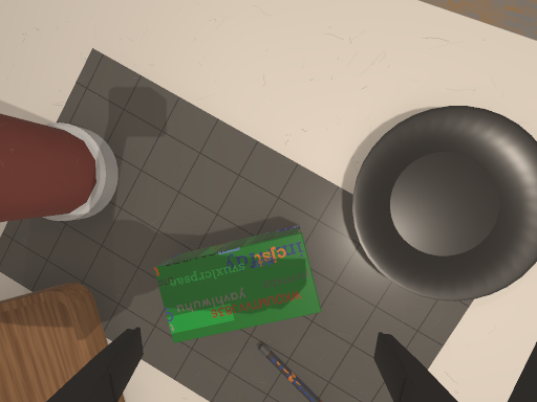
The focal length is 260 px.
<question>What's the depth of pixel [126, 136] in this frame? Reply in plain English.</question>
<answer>Pixel [126, 136] appears at a camera distance of 24.8 centimetres.</answer>
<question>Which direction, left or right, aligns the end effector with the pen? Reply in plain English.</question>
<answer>The lateral correction needed for the pen is to the right.</answer>
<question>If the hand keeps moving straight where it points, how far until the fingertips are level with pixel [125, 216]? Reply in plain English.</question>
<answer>Projected onto the approach axis, the distance from the fingertips to pixel [125, 216] comes to 14.1 centimetres.</answer>
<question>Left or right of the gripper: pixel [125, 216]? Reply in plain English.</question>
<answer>Horizontally, pixel [125, 216] is offset from the gripper to the left.</answer>
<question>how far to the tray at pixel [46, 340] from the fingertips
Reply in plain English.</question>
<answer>From the fingertips, the distance to the tray comes to 27.0 centimetres.</answer>
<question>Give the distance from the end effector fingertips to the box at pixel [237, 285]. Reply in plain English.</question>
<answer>The distance separating the box from the fingertips is 8.4 centimetres.</answer>
